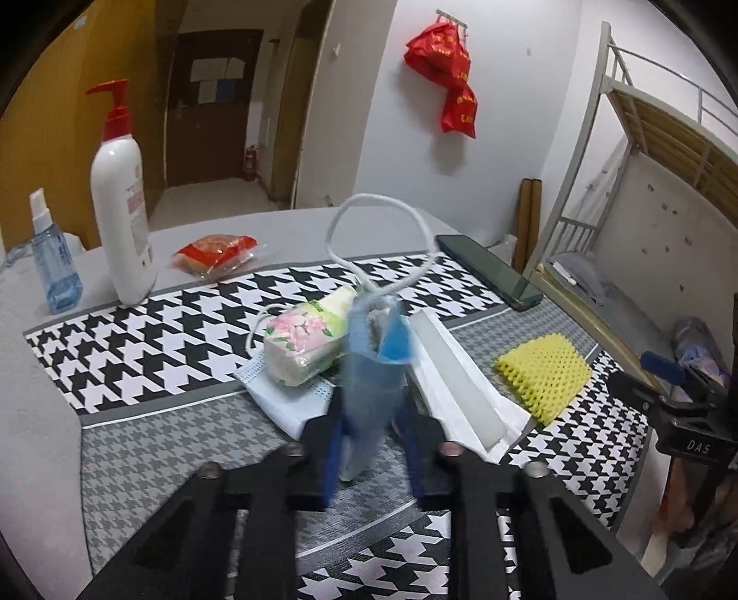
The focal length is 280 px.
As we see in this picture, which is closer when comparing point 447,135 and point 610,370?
point 610,370

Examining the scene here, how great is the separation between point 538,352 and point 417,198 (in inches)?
53.71

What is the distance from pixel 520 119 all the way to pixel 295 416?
2052 millimetres

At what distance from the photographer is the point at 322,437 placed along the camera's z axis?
8.5cm

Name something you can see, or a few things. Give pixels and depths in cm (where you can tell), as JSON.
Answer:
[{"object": "folded blue face mask", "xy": [376, 365], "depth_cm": 7.9}, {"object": "foam strip", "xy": [461, 393], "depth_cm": 17.5}, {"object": "white pump bottle", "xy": [122, 199]}, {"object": "floral tissue pack", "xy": [307, 339], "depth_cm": 15.4}]

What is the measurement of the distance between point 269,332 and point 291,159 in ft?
8.530

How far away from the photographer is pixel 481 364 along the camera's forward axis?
0.730ft

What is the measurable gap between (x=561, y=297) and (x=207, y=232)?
52.35 inches

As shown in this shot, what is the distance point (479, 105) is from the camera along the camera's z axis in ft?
3.718

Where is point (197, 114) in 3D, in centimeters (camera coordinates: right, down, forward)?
(-201.2, -239.7, 215.8)

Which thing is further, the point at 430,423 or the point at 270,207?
the point at 270,207

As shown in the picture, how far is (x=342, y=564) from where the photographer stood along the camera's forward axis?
3.86 inches

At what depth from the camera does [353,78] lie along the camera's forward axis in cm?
99.1

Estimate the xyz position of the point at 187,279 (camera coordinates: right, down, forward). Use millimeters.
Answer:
(-177, -40, 231)

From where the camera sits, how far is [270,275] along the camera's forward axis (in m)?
0.258

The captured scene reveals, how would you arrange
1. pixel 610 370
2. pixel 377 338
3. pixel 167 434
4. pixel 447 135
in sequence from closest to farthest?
pixel 377 338 → pixel 167 434 → pixel 610 370 → pixel 447 135

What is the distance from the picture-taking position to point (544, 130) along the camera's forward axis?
1449 millimetres

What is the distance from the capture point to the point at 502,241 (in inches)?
73.07
